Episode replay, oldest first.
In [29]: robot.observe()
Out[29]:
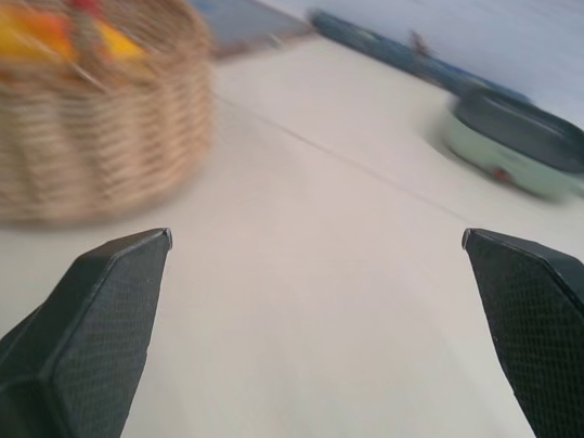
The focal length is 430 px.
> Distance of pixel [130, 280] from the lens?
3.1in
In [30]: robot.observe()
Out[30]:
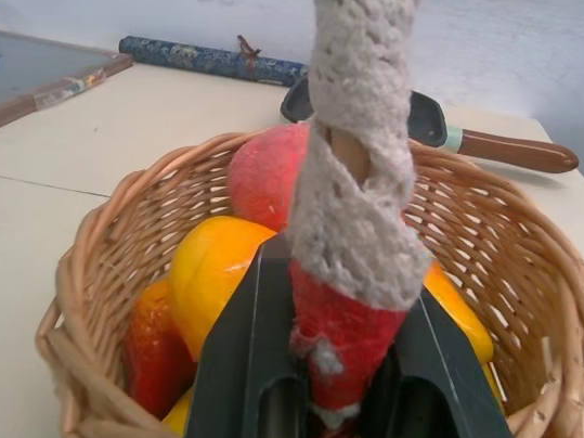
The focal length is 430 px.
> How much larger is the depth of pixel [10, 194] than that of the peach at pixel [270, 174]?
5.3in
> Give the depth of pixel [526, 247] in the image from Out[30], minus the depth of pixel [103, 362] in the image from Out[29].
4.5in
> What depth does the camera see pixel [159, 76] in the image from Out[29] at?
9.2in
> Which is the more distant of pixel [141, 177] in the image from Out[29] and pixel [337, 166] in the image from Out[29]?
Pixel [337, 166] in the image from Out[29]
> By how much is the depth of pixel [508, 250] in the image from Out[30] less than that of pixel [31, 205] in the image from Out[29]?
1.8in
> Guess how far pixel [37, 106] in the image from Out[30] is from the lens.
17.8in
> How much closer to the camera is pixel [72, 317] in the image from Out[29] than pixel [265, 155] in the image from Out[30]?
5.1in
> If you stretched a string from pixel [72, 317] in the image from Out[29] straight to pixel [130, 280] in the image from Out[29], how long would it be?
0.7in
